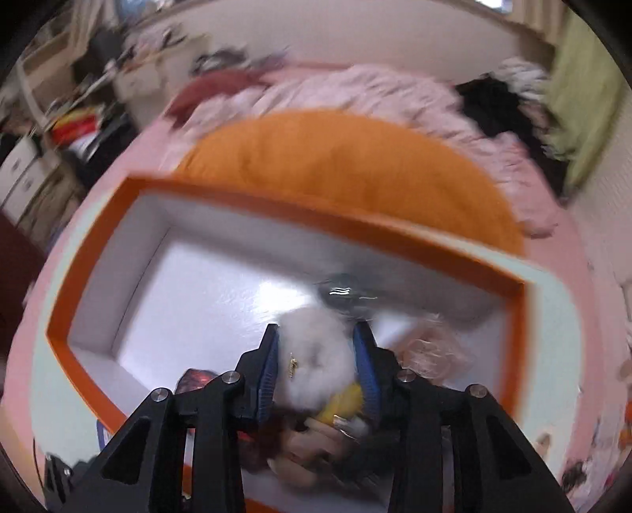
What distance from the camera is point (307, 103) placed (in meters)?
0.464

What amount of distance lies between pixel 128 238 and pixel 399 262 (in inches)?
6.83

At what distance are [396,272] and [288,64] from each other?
128.8 cm

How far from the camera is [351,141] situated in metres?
0.180

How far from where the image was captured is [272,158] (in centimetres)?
18.7

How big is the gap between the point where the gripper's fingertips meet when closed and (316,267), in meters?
0.042

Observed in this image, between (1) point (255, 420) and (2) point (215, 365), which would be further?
(2) point (215, 365)

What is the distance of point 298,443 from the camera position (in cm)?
8.4

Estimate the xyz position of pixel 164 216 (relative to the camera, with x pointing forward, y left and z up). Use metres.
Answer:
(0.158, 0.115, 0.040)

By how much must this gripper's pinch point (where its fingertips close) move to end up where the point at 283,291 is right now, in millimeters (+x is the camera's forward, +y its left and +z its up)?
(22, 21, 23)

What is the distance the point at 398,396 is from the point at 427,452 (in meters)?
0.026

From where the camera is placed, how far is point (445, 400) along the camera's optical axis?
6.6 centimetres

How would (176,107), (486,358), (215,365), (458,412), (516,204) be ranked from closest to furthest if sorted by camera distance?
(458,412), (486,358), (215,365), (516,204), (176,107)

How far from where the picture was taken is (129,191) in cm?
12.3

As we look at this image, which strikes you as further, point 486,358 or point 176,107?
point 176,107

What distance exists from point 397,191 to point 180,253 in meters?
0.171

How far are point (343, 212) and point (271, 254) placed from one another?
67mm

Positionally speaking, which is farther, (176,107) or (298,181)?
(176,107)

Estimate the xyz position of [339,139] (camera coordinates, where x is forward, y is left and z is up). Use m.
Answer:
(0.182, -0.020, 0.108)

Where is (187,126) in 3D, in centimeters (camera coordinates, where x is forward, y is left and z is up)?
(43.1, 29.0, 32.3)

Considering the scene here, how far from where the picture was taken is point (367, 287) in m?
0.143

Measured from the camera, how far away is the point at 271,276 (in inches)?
6.11

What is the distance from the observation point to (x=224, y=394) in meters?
0.068

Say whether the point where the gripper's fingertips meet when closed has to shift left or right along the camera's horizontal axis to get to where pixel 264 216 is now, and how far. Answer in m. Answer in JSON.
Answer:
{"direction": "left", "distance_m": 0.027}

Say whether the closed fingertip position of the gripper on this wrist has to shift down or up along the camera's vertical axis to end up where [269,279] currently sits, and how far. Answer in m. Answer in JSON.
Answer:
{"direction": "up", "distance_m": 0.030}

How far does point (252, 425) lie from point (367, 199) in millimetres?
163

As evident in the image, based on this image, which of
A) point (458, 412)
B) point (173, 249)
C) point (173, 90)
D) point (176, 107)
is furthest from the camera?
point (173, 90)
